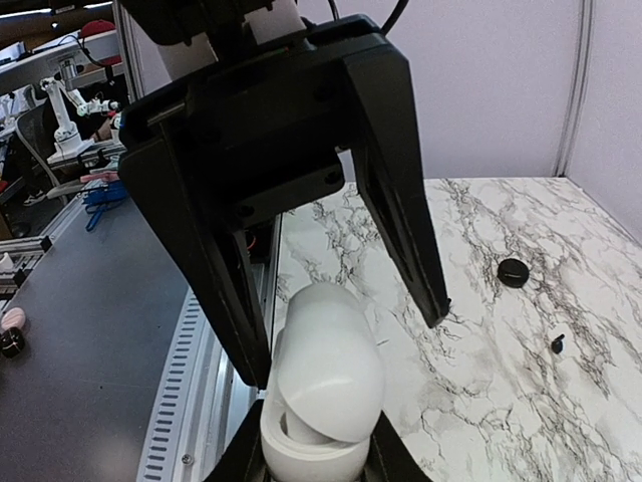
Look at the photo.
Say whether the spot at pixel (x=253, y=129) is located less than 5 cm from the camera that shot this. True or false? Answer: false
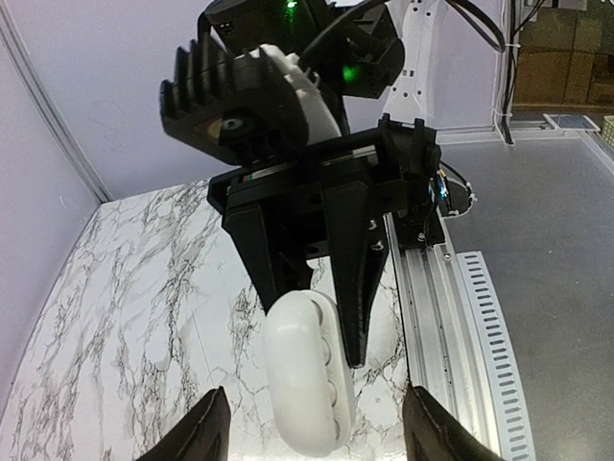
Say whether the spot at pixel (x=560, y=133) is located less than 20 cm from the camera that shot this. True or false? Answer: false
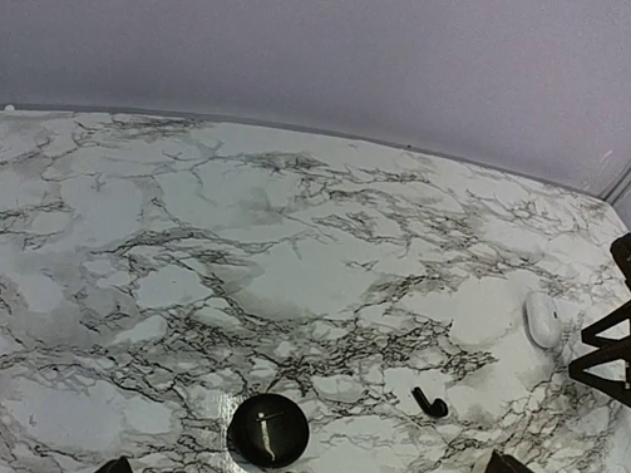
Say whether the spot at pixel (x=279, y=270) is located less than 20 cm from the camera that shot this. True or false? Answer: false
